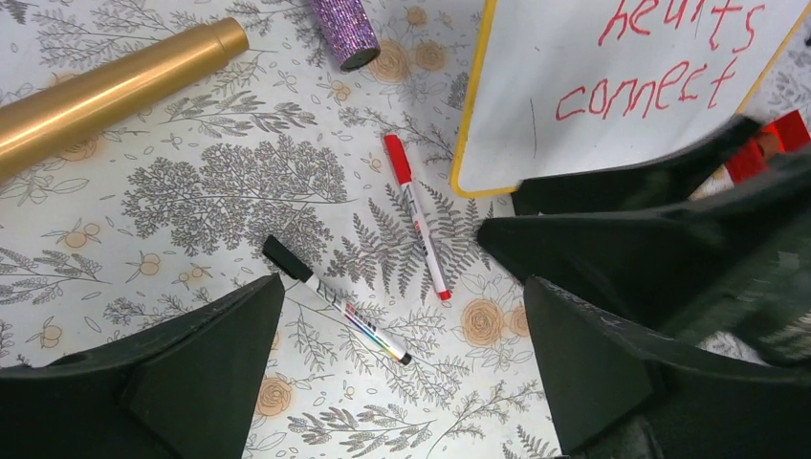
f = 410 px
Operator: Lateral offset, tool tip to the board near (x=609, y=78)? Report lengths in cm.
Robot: 15.4 centimeters right
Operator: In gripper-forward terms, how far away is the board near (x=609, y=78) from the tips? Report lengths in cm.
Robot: approx. 20.5 centimeters
